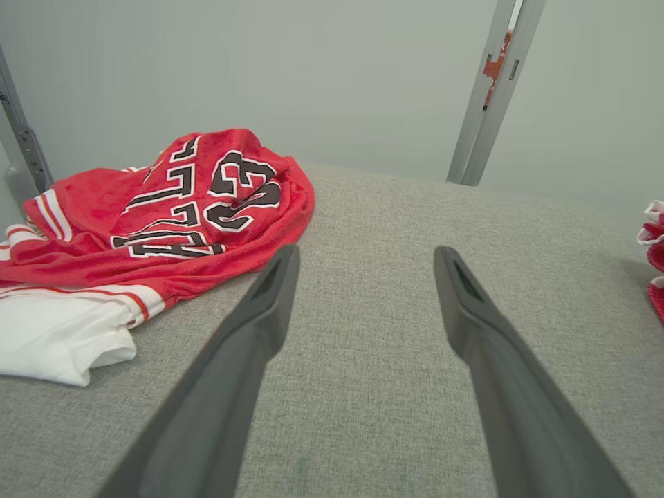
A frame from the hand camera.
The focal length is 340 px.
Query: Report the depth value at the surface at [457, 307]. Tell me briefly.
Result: Around 8.0cm.
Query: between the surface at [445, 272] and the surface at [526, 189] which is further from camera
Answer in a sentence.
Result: That would be the surface at [526, 189].
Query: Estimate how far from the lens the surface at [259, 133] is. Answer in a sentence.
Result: It's about 72.6cm away.
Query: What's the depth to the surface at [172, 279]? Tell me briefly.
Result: About 23.0cm.
